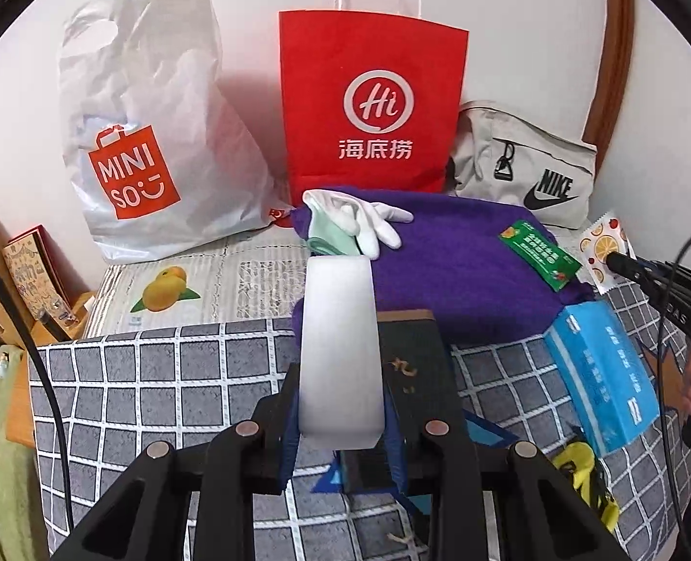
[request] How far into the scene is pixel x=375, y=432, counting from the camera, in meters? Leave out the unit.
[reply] 0.094
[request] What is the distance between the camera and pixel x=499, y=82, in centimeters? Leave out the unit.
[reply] 41.5
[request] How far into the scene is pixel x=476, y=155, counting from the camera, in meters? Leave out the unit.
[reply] 0.399
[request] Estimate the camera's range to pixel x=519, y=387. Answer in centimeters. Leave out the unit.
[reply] 23.5
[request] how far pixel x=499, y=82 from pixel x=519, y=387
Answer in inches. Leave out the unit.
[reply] 20.6
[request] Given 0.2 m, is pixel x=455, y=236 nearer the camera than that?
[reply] No
